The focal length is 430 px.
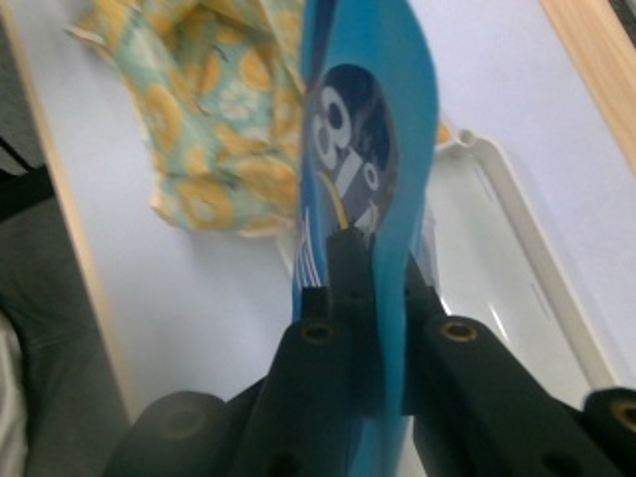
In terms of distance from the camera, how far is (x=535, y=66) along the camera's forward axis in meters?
0.407

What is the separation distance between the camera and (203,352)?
15.96 inches

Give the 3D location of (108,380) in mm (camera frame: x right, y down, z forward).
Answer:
(-243, 165, 502)

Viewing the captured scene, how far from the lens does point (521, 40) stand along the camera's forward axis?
41.2 cm

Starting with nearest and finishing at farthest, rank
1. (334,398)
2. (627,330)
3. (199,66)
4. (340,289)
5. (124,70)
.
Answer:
(334,398) → (340,289) → (124,70) → (627,330) → (199,66)

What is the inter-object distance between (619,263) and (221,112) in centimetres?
39.4

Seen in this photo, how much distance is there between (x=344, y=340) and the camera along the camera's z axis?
0.232 feet

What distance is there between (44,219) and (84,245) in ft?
0.581

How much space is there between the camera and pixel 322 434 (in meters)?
0.051

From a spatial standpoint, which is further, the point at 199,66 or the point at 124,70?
the point at 199,66

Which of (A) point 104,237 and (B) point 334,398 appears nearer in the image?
(B) point 334,398

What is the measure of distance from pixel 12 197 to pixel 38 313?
217 mm

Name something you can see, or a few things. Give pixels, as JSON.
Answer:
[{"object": "pouch", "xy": [364, 150]}]

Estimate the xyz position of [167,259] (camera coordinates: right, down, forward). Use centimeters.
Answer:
(-14.5, 2.0, 41.9)

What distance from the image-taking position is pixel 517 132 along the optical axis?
40.1 centimetres

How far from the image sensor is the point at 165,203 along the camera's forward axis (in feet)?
1.082

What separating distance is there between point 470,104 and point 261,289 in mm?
264

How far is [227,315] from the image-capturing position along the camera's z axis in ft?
1.333
